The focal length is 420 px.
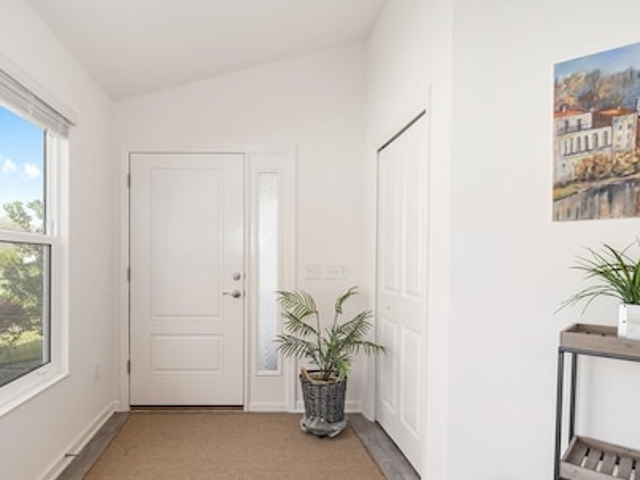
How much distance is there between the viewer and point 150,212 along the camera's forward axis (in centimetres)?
311

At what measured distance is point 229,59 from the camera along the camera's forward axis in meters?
3.02

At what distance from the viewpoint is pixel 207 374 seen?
10.3 feet

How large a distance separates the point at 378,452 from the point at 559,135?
1974mm

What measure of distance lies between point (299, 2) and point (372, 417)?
2.81 metres

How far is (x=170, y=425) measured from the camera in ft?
9.07

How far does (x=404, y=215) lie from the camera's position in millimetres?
2624

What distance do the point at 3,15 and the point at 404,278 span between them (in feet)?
7.89

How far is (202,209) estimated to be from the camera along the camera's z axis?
10.4 feet

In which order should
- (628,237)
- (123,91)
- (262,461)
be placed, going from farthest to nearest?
(123,91), (262,461), (628,237)

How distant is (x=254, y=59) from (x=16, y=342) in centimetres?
247

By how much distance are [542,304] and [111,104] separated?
121 inches

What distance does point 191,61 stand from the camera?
286 centimetres

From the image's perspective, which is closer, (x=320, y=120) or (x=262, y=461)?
(x=262, y=461)

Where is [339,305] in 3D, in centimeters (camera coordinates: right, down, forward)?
(11, 49, 306)

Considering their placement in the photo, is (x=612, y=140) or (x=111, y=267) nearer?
(x=612, y=140)

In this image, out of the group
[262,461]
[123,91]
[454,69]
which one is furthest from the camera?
[123,91]

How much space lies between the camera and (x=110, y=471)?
2082 mm

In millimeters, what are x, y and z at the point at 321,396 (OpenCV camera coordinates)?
(-11, 1050, 2745)

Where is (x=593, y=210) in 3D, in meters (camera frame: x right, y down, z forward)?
(0.96, -0.10, 1.69)

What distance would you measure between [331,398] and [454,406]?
1.05 m

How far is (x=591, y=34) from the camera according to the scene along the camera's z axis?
5.70 feet
